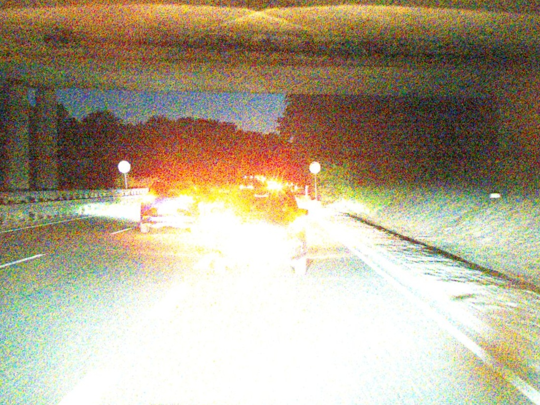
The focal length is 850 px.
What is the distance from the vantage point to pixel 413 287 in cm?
1336

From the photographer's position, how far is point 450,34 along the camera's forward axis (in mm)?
25152

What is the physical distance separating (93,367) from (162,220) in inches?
735

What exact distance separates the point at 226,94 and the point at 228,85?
22.3ft

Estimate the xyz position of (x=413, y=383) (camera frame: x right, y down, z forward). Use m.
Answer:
(1.16, 1.38, 6.86)

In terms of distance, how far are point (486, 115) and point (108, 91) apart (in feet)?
97.1

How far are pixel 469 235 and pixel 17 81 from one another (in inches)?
816

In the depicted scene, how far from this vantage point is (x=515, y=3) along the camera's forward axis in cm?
1963

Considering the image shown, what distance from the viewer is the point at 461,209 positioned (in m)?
31.9

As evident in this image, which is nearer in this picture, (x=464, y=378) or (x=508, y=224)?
(x=464, y=378)

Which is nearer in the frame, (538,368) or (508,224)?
(538,368)

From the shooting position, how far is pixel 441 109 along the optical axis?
188 feet

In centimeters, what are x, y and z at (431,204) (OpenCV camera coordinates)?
(731, 9, 3834)

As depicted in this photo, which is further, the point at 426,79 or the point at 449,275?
the point at 426,79

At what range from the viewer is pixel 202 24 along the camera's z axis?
75.7 feet

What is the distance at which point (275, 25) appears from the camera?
23.4 m

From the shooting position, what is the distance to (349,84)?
37848mm

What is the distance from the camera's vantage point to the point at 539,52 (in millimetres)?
31503

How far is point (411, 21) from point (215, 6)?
5688 mm

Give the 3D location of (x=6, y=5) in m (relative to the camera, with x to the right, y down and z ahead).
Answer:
(-6.13, -4.38, 19.76)

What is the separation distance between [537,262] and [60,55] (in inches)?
624

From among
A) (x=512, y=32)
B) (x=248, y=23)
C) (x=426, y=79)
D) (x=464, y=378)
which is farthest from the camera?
(x=426, y=79)

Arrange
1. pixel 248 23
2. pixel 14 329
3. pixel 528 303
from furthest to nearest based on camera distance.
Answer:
pixel 248 23, pixel 528 303, pixel 14 329
